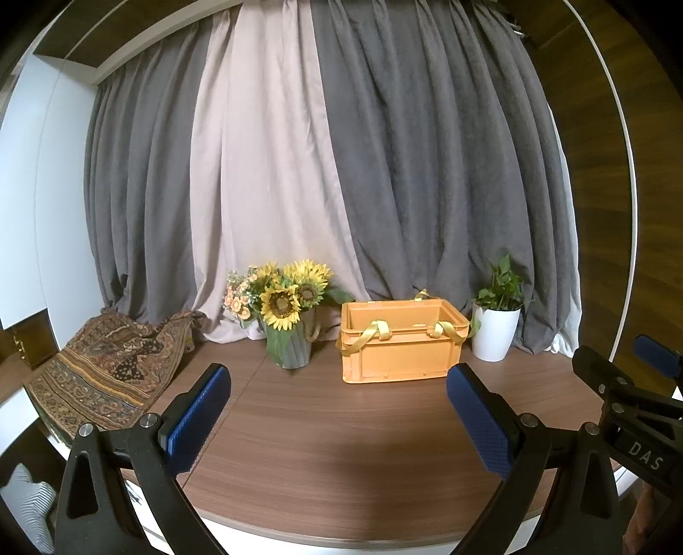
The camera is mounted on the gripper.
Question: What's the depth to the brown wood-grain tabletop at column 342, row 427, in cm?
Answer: 46 centimetres

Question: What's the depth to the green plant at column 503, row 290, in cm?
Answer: 58 centimetres

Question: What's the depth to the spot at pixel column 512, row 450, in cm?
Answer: 5 centimetres

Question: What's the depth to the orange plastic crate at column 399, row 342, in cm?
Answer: 55 centimetres

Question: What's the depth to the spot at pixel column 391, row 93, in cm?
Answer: 55 centimetres

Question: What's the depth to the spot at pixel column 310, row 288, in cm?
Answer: 58 centimetres

